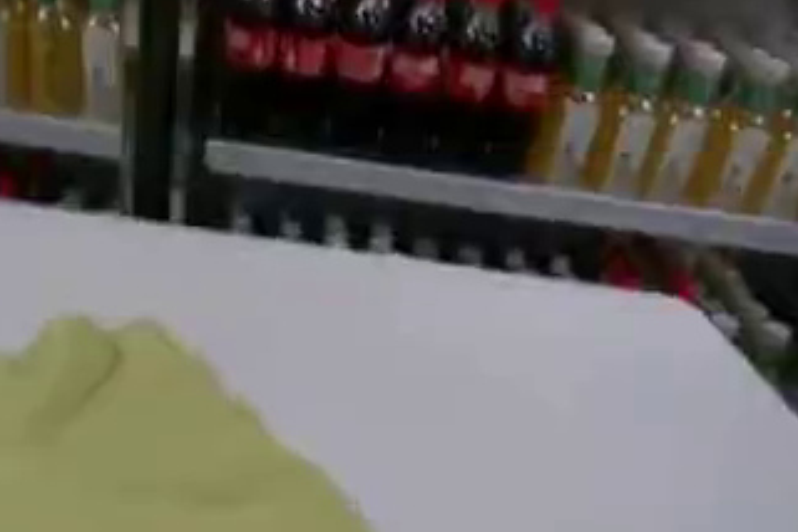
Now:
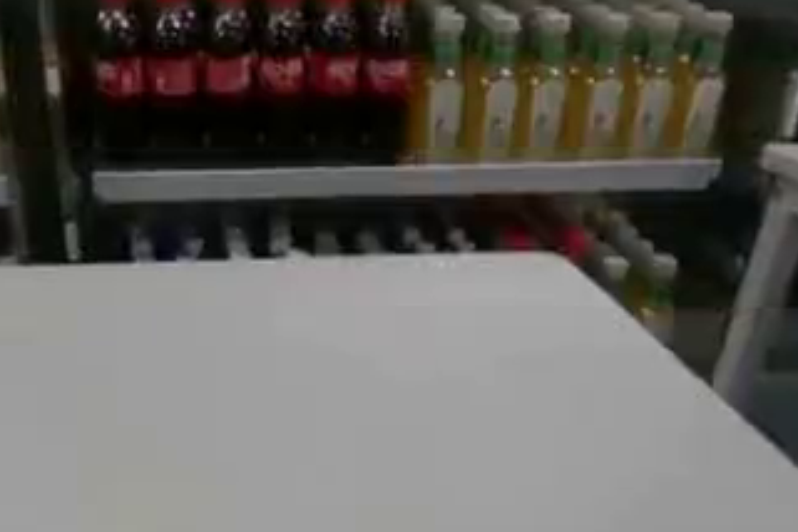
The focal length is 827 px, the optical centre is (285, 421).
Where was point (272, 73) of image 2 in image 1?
[406, 68]
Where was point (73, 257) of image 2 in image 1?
[175, 218]
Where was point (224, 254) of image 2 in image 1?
[324, 242]
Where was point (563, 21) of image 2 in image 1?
[716, 60]
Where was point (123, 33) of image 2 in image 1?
[262, 4]
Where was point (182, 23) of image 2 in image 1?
[323, 3]
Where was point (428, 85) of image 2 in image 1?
[564, 106]
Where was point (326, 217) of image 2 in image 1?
[430, 223]
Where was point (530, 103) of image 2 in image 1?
[666, 141]
